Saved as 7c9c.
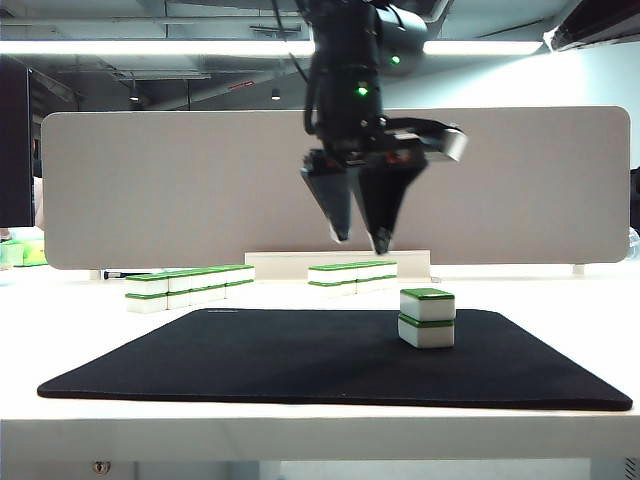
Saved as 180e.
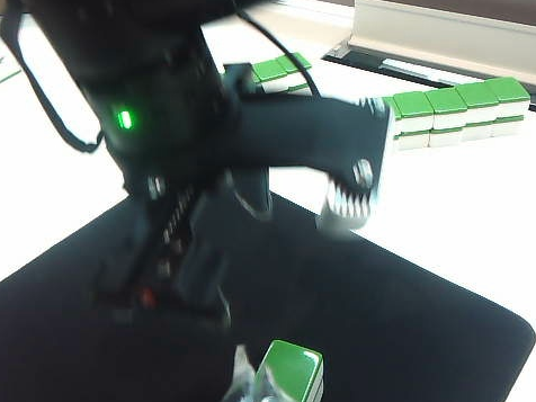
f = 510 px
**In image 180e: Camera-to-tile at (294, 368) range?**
29.9cm

